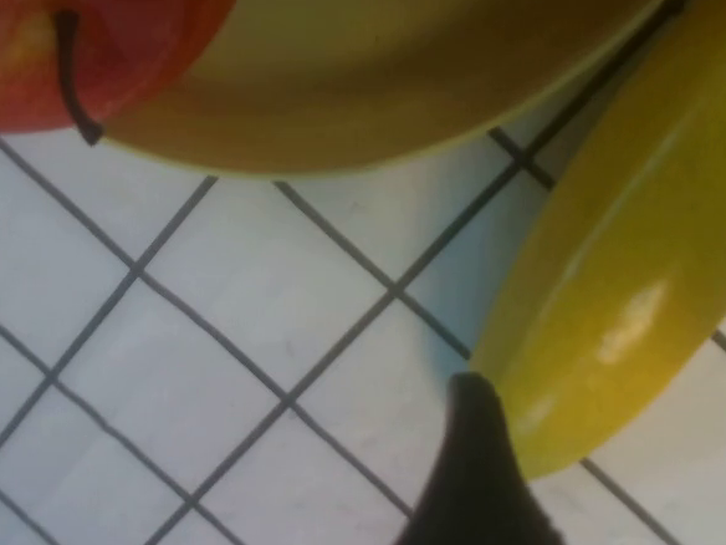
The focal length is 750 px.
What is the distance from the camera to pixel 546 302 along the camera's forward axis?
0.13 meters

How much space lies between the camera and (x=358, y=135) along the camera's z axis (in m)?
0.15

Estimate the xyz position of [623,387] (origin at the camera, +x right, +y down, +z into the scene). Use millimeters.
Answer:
(47, 21, 137)

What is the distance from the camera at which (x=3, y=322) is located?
190 millimetres

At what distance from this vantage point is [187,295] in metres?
0.18

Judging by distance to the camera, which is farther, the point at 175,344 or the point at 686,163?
the point at 175,344

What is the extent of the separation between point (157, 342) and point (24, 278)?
37 mm

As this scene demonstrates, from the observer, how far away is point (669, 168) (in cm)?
12.2

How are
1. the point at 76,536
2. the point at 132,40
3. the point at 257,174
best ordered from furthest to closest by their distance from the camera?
the point at 76,536, the point at 257,174, the point at 132,40

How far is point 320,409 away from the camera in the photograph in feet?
0.60

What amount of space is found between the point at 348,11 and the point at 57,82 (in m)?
0.06

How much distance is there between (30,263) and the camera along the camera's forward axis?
185 mm

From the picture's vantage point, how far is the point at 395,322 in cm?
17.4

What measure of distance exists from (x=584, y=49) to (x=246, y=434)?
0.12 metres

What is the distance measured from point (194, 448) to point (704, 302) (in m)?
0.12

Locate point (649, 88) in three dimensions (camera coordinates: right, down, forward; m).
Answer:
(0.048, -0.031, 0.127)

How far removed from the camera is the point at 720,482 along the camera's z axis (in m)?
0.17

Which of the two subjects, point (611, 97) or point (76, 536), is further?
point (76, 536)

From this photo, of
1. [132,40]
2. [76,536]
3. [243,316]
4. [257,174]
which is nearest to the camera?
[132,40]

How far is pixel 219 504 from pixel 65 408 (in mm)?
47

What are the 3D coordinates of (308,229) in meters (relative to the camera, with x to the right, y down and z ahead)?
(-0.012, -0.010, 0.171)

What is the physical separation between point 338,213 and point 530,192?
1.66 inches
